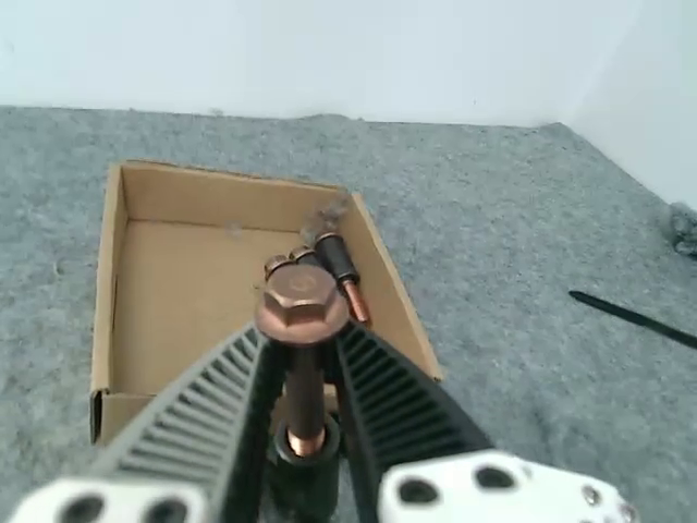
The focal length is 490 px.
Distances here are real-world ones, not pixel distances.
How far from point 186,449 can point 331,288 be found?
0.049 metres

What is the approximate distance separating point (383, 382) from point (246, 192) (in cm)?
23.4

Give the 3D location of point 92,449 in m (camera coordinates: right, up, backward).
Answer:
(-0.109, -0.078, -0.210)

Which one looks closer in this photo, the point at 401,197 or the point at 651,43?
the point at 401,197

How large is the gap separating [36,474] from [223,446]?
0.158 m

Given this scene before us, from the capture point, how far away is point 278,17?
0.399 meters

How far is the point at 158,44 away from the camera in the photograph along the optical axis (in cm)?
37.2

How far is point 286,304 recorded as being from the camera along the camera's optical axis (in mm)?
114

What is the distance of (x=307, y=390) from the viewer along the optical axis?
0.129 meters

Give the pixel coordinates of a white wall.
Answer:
(326, 53)

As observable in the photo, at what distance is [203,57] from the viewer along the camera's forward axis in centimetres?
39.4

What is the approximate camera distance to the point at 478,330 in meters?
0.331

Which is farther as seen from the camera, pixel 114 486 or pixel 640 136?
pixel 640 136

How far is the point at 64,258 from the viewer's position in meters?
0.277

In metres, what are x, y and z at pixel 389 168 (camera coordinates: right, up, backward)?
(0.039, 0.091, -0.451)

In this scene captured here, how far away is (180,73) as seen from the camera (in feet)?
1.294

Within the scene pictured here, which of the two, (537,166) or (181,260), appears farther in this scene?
(537,166)

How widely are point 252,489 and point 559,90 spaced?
0.662m
